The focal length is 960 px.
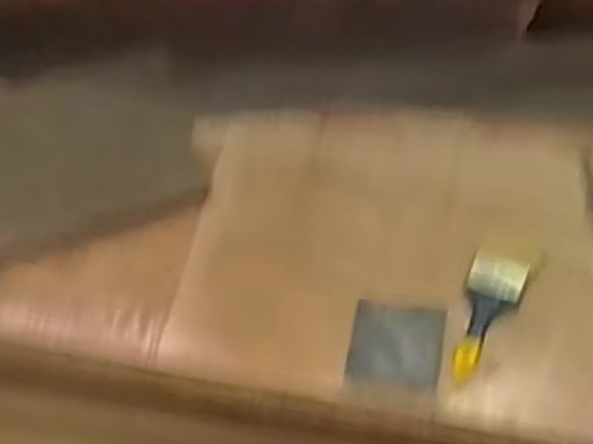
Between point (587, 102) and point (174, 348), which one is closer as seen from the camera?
point (174, 348)

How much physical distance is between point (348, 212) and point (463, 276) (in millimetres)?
171

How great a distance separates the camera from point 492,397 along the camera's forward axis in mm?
1116

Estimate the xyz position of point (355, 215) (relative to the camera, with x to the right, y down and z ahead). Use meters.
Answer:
(0.076, -0.008, 1.264)

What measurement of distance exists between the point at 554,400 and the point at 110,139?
2.333 feet

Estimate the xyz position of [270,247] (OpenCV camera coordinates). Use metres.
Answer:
(-0.035, 0.034, 1.249)

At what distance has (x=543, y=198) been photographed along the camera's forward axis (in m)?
1.243

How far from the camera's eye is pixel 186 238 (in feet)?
4.181

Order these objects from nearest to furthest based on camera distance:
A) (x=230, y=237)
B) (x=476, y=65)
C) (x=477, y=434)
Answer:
(x=477, y=434), (x=230, y=237), (x=476, y=65)

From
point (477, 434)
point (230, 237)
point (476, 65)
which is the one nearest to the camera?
point (477, 434)

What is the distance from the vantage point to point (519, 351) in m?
1.144

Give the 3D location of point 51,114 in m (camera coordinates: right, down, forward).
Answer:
(-0.373, -0.164, 1.458)

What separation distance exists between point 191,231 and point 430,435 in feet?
1.341

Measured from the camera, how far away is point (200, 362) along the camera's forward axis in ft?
3.906

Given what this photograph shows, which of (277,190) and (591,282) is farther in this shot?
(277,190)

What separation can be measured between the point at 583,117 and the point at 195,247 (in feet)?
1.791

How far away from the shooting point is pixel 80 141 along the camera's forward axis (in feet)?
4.582

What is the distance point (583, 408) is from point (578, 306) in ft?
0.408

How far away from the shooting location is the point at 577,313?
116.1 cm

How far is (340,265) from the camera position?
1.230 metres

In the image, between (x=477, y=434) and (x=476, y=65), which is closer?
(x=477, y=434)

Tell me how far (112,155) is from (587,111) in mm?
656

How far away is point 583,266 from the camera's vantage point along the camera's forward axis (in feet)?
3.906
